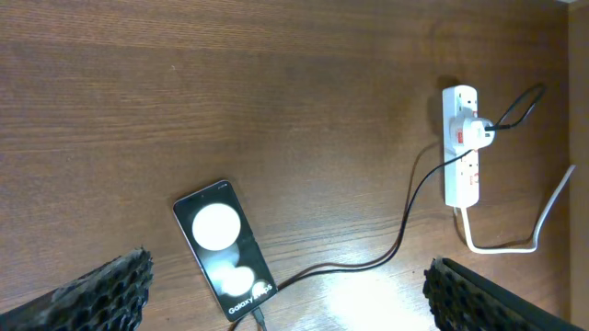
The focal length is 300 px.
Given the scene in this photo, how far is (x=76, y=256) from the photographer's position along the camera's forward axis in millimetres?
303

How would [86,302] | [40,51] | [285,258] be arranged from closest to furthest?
[86,302], [40,51], [285,258]

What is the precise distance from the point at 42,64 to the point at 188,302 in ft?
0.954

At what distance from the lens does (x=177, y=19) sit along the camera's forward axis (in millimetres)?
334

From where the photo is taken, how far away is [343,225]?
17.18 inches

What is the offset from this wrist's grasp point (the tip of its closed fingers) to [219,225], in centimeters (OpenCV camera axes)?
(-8.9, 3.7, 25.8)

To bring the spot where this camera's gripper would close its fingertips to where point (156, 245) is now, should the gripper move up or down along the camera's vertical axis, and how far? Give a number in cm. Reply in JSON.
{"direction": "down", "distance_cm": 5.6}

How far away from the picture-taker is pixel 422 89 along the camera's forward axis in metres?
0.493

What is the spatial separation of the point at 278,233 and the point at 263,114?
15.5 cm

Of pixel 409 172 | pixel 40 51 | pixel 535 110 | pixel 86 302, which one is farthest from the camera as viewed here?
pixel 535 110

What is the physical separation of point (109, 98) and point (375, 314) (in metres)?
0.469

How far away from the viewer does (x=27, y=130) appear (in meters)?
0.283

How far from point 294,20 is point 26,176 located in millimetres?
345

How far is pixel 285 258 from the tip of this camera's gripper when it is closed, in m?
0.318

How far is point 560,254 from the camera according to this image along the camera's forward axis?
0.698 m

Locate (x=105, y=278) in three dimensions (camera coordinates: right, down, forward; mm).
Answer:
(-48, 28, 74)

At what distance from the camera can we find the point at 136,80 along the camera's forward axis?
31.9 cm

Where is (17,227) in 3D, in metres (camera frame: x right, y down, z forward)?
(-0.265, 0.059, 0.282)

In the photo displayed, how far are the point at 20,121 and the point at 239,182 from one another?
22.1cm

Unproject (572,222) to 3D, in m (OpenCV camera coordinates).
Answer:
(0.661, 0.135, 0.705)

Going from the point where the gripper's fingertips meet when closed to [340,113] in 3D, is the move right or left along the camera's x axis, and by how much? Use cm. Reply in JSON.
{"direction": "right", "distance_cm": 6.6}

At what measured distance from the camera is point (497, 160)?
0.585 metres

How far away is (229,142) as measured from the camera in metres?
0.363

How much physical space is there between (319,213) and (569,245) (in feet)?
2.307

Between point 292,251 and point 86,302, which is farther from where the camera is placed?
point 292,251

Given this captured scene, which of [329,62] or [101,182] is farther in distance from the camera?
[329,62]

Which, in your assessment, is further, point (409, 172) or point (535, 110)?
point (535, 110)
